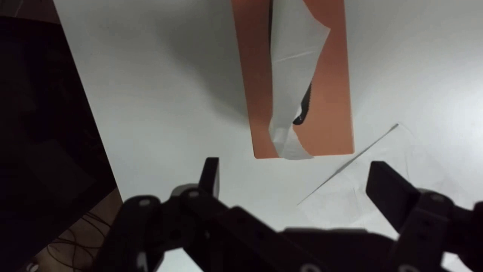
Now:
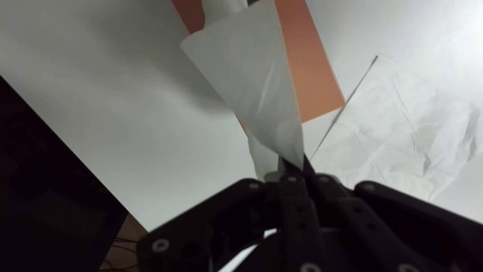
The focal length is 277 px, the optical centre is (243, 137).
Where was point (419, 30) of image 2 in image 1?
[444, 114]
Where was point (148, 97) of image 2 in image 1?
[178, 87]
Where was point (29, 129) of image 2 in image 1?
[61, 79]
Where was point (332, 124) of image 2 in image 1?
[336, 173]
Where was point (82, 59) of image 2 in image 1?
[134, 34]
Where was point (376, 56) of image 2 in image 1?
[397, 124]
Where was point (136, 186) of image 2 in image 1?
[133, 165]
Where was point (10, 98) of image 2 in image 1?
[57, 47]
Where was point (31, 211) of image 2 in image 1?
[30, 152]
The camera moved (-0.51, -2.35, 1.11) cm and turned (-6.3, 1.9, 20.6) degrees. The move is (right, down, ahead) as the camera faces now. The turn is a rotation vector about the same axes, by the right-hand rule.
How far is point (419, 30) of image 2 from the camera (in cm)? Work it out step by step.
Match in image 1: (444, 114)
Lens distortion: small
With the camera's turn undone = (444, 114) rotated by (6.3, -1.9, -20.6) degrees = (410, 16)
Parallax in y = 16 − 30 = -14 px
Pixels from centre = 16 − 137 = -121 px
Depth = (focal length × move down − pixels from centre × move ahead) / parallax = (277 × (-2.35) − (-121) × 1.11) / (-14) = (-650.95 − (-134.31)) / (-14) = -516.64 / (-14) = 36.9 cm
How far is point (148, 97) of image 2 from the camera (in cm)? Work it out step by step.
Match in image 1: (178, 87)
Lens distortion: small
With the camera's turn undone = (178, 87) rotated by (6.3, -1.9, -20.6) degrees = (147, 84)
Parallax in y = 84 − 97 = -13 px
Pixels from centre = 84 − 137 = -53 px
Depth = (focal length × move down − pixels from centre × move ahead) / parallax = (277 × (-2.35) − (-53) × 1.11) / (-13) = (-650.95 − (-58.83)) / (-13) = -592.12 / (-13) = 45.5 cm
